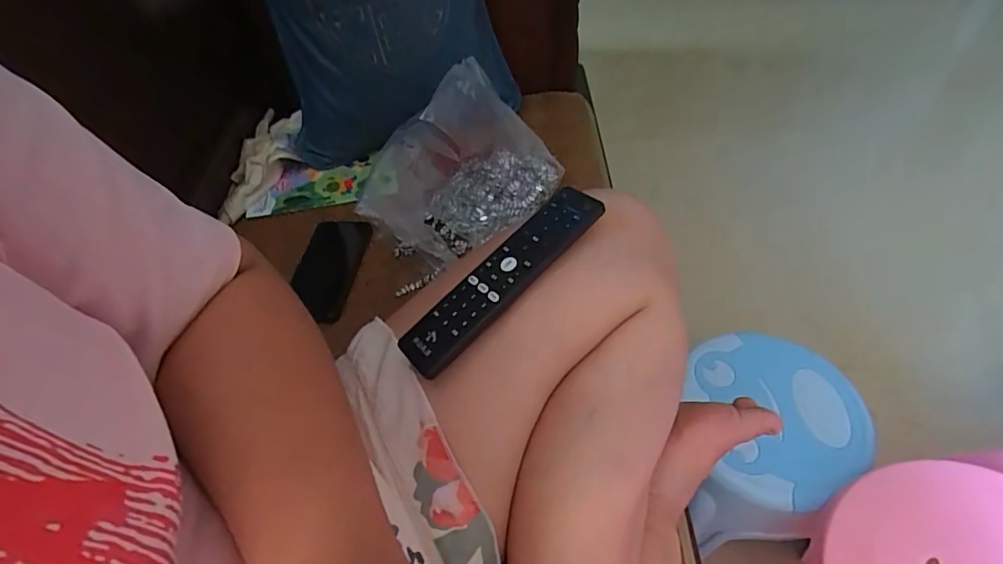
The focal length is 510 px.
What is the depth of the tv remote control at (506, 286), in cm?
34.9
